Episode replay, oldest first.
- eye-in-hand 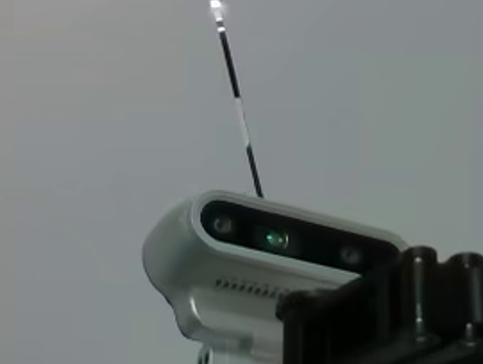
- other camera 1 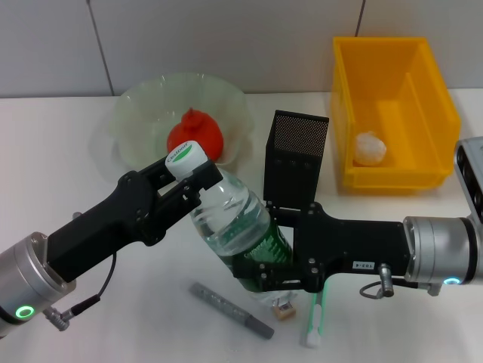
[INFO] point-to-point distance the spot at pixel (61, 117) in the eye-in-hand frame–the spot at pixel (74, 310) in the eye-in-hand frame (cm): 13.6
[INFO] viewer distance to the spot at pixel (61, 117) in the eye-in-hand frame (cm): 78.7
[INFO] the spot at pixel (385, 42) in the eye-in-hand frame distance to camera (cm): 78.8
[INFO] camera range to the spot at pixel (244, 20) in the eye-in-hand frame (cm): 78.8
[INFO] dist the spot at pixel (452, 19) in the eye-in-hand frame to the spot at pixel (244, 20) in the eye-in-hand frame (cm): 15.0
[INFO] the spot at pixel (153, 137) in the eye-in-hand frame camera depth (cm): 78.7
